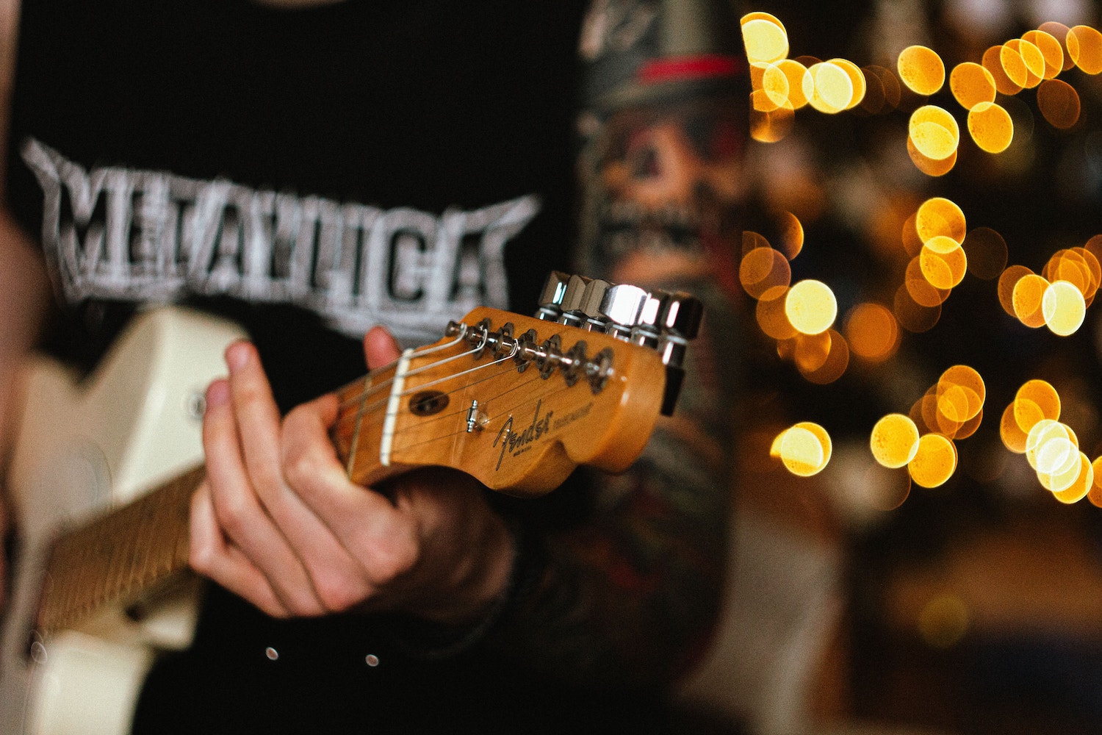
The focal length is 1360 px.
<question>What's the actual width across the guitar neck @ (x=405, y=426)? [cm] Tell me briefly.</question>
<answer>The width of the guitar neck @ (x=405, y=426) is 5.5 centimeters.</answer>
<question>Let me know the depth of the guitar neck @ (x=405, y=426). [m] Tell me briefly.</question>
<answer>Looking through the camera, the guitar neck @ (x=405, y=426) is about 0.789 meters away.</answer>
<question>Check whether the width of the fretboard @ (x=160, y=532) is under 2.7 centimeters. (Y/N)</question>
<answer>N.</answer>
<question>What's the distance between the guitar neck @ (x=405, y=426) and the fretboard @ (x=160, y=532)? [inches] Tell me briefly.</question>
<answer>The distance of the guitar neck @ (x=405, y=426) from the fretboard @ (x=160, y=532) is about 10.6 inches.</answer>
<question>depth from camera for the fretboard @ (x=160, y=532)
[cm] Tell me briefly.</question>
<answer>Along the camera's viewing axis, the fretboard @ (x=160, y=532) is 95.9 centimeters out.</answer>
